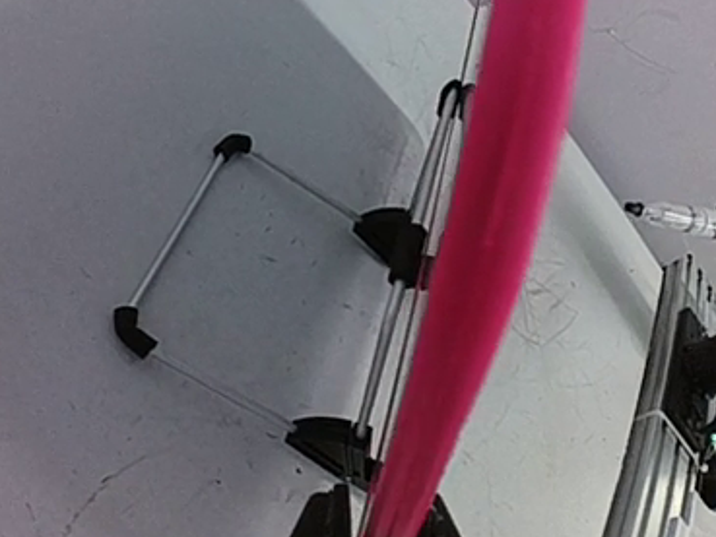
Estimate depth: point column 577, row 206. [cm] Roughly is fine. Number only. 69
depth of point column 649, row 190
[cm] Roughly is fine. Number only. 77
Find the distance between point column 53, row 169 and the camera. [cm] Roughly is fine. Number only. 30
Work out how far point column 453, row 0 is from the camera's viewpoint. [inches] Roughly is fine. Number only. 28
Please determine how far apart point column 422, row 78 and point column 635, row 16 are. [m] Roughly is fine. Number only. 0.31
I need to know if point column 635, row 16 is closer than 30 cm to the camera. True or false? false
